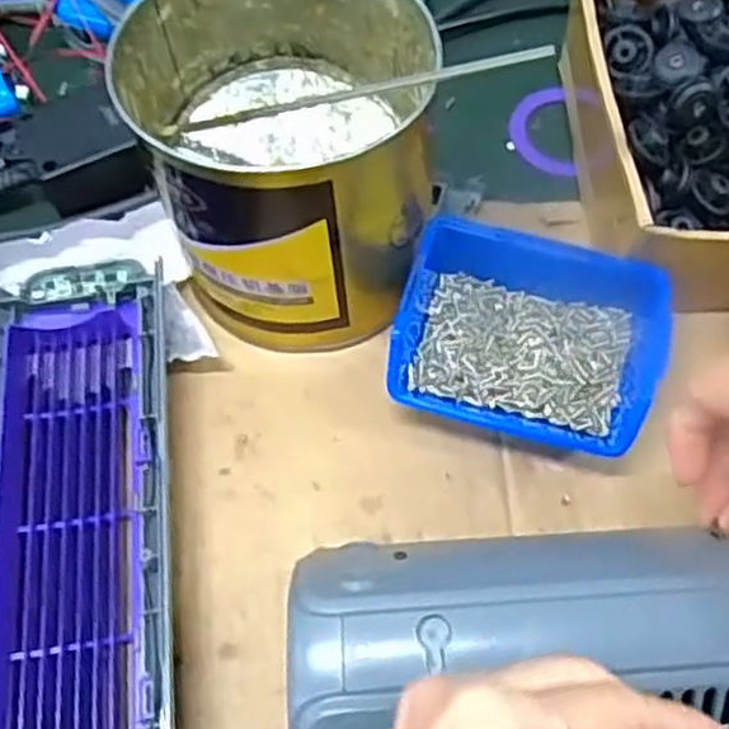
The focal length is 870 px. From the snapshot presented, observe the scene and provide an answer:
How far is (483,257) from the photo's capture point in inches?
15.35

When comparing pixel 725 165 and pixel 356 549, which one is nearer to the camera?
pixel 356 549

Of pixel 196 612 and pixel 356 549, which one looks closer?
pixel 356 549

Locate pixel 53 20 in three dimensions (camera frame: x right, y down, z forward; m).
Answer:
(-0.165, -0.184, 0.476)

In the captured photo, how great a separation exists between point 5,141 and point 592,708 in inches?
15.02

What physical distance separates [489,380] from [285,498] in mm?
102

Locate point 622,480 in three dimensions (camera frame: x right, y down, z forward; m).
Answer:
(0.113, 0.051, 0.373)

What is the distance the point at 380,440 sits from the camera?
1.260ft

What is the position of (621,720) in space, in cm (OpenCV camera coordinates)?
(6.3, 8.7, 20.9)

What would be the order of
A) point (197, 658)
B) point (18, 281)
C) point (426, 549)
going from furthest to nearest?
point (18, 281) > point (197, 658) > point (426, 549)

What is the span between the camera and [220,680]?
0.348 m

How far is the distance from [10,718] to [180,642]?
63 mm

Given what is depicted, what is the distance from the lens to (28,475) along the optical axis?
374 millimetres

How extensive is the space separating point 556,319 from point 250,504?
15.9cm

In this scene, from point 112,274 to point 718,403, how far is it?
28.1 centimetres

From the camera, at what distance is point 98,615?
35.2 centimetres

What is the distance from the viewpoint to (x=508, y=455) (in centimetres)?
38.1

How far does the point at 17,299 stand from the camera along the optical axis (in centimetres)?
41.2

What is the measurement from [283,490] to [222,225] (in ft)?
0.374

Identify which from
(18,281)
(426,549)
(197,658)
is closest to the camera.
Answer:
(426,549)

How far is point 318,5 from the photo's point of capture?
14.73 inches

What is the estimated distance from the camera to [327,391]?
15.50 inches
